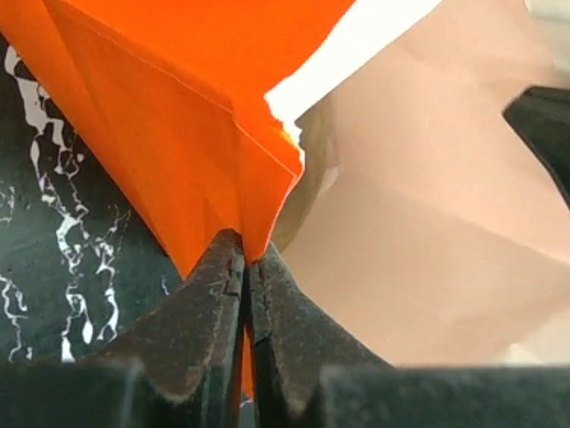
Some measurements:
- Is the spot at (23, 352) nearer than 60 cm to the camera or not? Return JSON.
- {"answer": true}
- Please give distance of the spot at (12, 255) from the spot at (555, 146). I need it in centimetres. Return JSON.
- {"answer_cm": 27.3}
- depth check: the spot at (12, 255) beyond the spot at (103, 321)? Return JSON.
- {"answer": false}
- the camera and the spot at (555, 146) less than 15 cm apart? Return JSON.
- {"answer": false}
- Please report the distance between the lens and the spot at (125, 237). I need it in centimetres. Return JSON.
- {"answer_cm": 39.9}
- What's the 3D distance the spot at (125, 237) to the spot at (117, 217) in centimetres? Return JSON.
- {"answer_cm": 1.5}
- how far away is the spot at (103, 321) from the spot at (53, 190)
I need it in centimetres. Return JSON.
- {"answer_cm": 9.5}
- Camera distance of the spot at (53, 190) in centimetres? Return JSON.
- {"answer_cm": 35.5}
